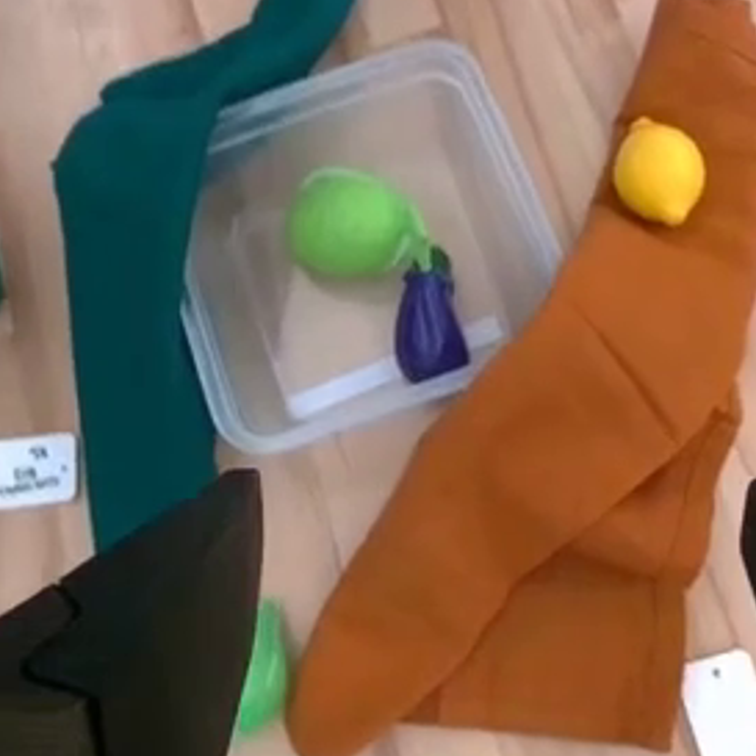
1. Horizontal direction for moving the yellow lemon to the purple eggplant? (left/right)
Left.
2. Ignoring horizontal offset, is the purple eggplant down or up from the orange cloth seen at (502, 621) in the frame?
Up.
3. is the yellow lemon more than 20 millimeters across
Yes.
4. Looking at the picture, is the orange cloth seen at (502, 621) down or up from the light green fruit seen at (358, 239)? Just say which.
Down.
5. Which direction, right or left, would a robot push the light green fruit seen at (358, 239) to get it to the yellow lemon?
Right.
